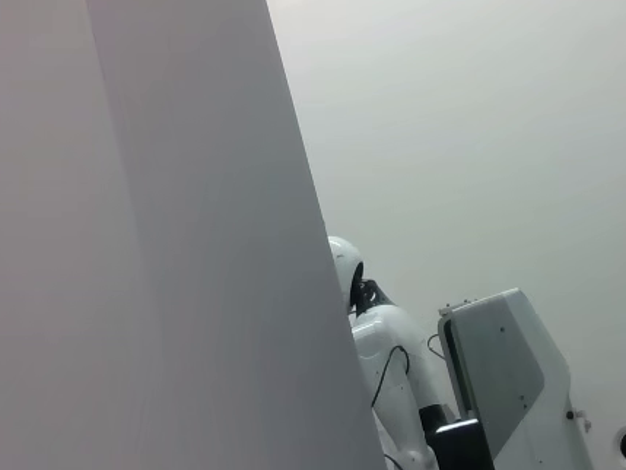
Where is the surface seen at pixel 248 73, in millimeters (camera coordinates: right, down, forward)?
(-91, -230, 1279)

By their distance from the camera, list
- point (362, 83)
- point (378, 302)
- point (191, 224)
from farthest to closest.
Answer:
point (362, 83) → point (378, 302) → point (191, 224)

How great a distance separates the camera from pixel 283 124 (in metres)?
1.331

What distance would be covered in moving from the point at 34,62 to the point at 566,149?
2.471 m

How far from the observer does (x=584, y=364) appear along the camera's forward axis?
9.556 feet

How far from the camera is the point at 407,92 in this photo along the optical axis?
3310mm

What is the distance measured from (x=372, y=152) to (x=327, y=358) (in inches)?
85.74

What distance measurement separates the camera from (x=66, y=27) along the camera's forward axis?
92.7 cm

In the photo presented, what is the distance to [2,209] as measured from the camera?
752mm

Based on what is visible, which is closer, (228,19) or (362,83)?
(228,19)

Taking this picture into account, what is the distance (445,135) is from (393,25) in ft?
1.611

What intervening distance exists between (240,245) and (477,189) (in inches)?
85.11

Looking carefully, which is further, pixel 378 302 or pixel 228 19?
pixel 378 302

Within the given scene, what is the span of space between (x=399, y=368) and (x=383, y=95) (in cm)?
142.0

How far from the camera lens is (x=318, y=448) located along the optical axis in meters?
1.113

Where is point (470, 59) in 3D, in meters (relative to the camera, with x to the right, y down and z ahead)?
(0.576, -0.644, 3.238)

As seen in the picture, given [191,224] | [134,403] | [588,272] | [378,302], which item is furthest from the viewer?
[588,272]

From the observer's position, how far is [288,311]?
1.153 m

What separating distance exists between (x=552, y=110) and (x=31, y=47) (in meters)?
2.499

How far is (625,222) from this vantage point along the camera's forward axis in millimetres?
2934

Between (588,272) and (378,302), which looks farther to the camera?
(588,272)

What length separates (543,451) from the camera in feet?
6.999

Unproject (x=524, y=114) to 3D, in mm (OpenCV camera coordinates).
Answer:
(750, -428, 3126)
